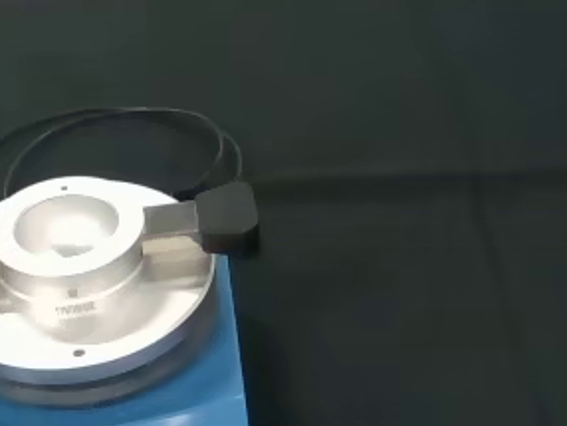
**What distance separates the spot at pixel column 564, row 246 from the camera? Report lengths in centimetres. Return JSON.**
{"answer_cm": 75}

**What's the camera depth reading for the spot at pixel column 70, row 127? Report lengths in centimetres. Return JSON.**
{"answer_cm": 86}

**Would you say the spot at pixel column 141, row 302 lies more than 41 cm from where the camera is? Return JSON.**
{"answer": true}

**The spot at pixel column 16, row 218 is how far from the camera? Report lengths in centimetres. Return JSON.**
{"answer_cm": 60}

